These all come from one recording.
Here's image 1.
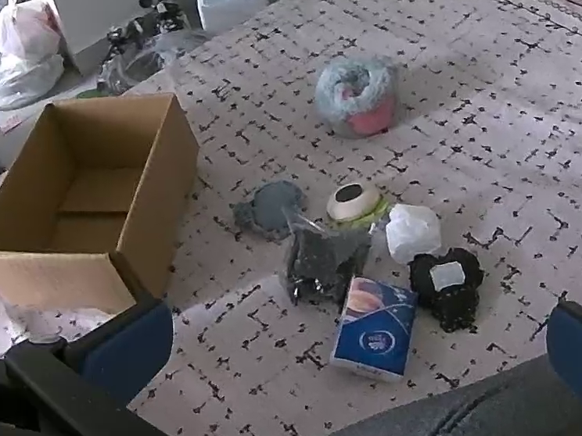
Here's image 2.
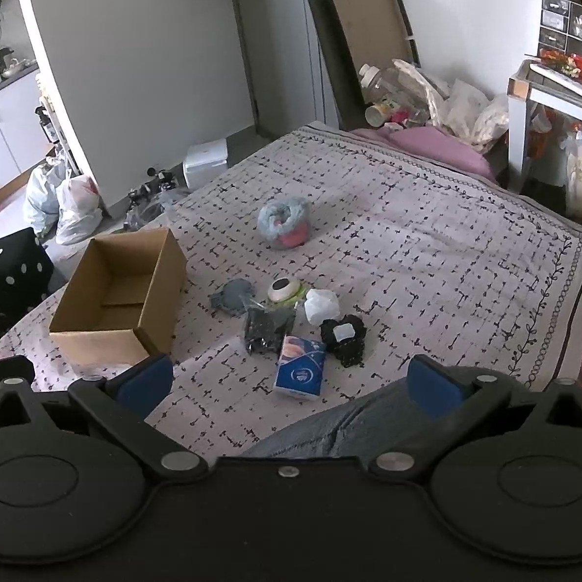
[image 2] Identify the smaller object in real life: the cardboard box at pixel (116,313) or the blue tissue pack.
blue tissue pack
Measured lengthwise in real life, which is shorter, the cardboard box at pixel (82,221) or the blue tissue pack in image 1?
blue tissue pack
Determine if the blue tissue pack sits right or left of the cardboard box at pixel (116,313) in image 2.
right
